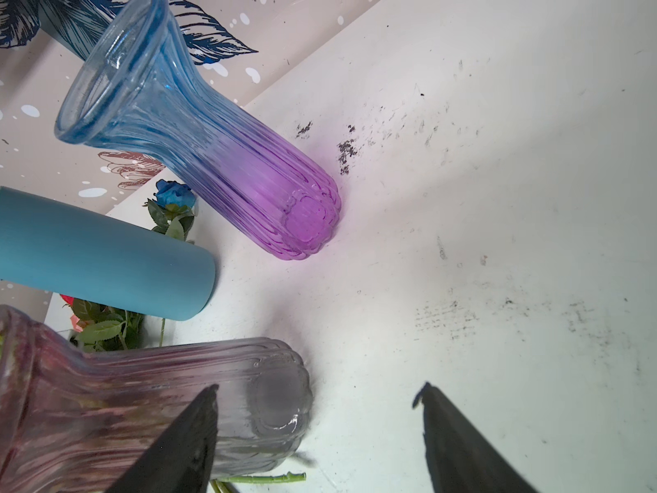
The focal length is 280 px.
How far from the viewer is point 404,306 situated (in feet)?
0.81

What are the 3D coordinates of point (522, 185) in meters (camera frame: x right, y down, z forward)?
(0.158, -0.047, 0.230)

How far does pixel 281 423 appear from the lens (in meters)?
0.23

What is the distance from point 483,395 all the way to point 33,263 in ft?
1.24

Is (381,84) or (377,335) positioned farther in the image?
(381,84)

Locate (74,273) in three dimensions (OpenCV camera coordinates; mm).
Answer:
(-240, 24, 255)

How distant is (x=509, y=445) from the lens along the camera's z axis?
186 millimetres

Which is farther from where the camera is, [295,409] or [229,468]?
[295,409]

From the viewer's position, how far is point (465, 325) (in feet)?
0.72

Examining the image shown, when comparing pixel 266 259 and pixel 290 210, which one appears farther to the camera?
pixel 266 259

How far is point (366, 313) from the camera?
0.859 feet

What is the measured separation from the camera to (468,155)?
0.26 meters

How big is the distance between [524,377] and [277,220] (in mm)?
214

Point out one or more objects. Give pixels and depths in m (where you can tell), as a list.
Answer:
- teal cylinder vase (90, 252): 0.260 m
- blue rose (174, 194): 0.439 m
- pinkish clear glass vase (98, 397)
- blue-to-purple glass vase (226, 162)

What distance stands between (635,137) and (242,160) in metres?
0.28

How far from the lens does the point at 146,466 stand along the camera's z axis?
6.1 centimetres

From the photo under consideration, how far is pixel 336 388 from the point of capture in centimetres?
25.4

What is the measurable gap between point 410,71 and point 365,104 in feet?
0.20
